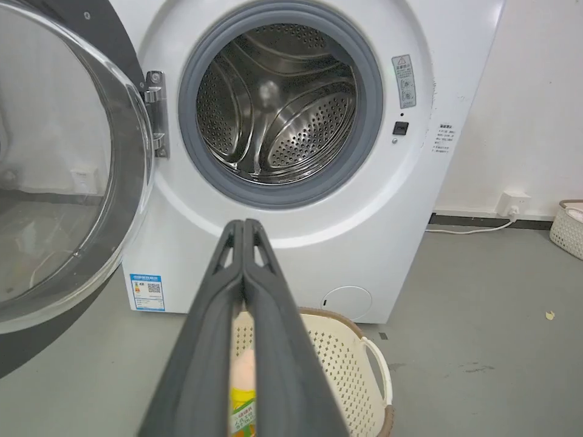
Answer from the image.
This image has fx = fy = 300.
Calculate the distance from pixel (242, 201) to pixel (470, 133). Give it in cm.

approx. 92.8 cm

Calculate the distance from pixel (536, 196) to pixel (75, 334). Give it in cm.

approx. 162.5 cm

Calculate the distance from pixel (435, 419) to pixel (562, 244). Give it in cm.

approx. 102.1 cm

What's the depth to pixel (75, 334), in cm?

approx. 60.7 cm

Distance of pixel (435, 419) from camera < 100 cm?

yes

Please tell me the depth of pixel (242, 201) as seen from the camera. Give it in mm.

approx. 562 mm

